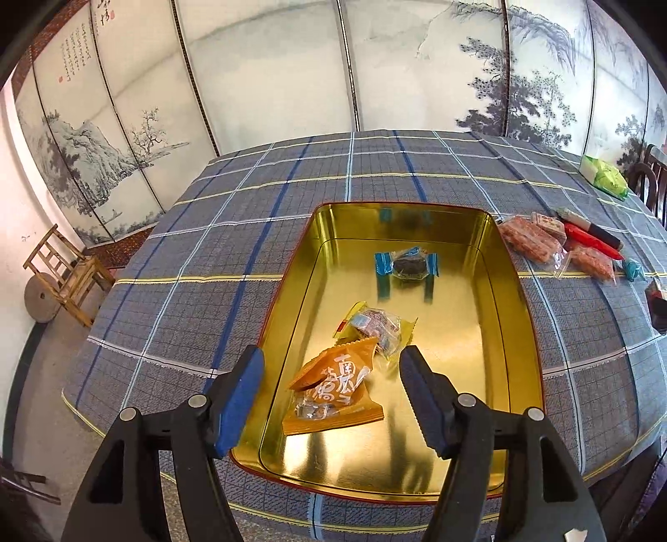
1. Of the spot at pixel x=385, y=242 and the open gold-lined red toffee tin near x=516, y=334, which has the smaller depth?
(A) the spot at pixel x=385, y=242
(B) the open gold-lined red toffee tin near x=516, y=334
B
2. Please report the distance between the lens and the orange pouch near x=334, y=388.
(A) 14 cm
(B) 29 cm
A
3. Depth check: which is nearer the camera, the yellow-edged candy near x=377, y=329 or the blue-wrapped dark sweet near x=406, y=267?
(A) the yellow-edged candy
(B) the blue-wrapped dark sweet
A
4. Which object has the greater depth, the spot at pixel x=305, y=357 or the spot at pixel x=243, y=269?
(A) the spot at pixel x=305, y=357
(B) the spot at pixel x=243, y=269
B
